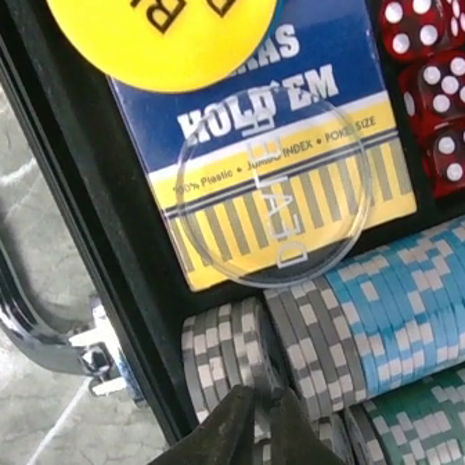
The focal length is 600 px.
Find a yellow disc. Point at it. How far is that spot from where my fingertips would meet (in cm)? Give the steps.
Where the fingertips would meet: at (260, 399), depth ≈ 14.9 cm
Yellow disc: at (168, 42), depth ≈ 13.0 cm
Ahead = object depth − fingertip depth = 13.0 − 14.9 = -1.9 cm
Right of the fingertips ≈ -1.9 cm
Down from the fingertips ≈ -8.0 cm
Total distance = √(ahead² + right² + down²) = √((-1.9)² + (-1.9)² + (-8.0)²) = 8.4 cm
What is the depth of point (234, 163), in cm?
15.0
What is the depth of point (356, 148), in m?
0.154
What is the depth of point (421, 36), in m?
0.151
